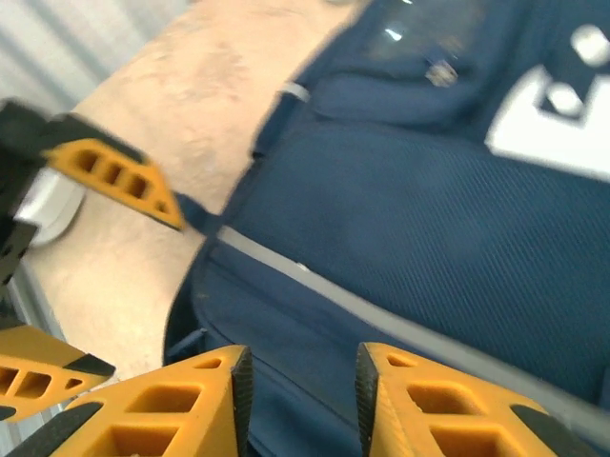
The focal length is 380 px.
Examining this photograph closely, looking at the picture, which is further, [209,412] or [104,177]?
[104,177]

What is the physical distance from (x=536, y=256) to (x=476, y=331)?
0.04 m

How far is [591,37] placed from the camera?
21.0cm

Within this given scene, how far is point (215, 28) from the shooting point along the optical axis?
0.56 meters

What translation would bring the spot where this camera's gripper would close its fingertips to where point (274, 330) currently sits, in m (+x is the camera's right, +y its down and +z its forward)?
(-0.015, 0.020, 0.100)

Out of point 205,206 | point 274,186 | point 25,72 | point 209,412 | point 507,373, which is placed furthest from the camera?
point 25,72

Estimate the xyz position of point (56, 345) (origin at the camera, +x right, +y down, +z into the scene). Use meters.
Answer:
(-0.123, 0.060, 0.187)

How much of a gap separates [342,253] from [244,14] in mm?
490

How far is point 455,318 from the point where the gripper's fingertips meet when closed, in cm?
9.5

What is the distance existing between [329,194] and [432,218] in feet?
0.19

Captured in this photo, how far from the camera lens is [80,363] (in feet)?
0.58

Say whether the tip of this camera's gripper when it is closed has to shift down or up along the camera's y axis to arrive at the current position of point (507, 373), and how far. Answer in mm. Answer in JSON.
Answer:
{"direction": "down", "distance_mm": 25}

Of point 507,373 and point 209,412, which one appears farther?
point 507,373

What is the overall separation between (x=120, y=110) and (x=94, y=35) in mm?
177

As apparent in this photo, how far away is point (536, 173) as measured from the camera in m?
0.18

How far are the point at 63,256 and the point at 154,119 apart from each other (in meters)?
0.20

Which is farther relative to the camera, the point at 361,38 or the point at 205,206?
the point at 205,206

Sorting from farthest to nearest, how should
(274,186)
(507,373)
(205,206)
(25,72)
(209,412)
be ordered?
1. (25,72)
2. (205,206)
3. (274,186)
4. (507,373)
5. (209,412)

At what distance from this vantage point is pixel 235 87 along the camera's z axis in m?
0.46

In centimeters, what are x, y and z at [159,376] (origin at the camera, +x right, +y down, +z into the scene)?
(-2.8, 3.0, 7.4)

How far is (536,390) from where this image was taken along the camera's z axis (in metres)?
0.14

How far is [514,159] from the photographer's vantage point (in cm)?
18.8

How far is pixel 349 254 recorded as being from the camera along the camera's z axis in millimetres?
193

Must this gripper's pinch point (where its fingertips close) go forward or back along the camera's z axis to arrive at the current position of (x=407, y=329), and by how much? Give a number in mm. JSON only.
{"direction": "forward", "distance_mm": 74}

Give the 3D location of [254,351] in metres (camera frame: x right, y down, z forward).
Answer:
(-0.025, 0.065, 0.193)

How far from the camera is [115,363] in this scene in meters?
0.32

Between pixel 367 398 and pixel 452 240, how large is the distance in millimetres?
115
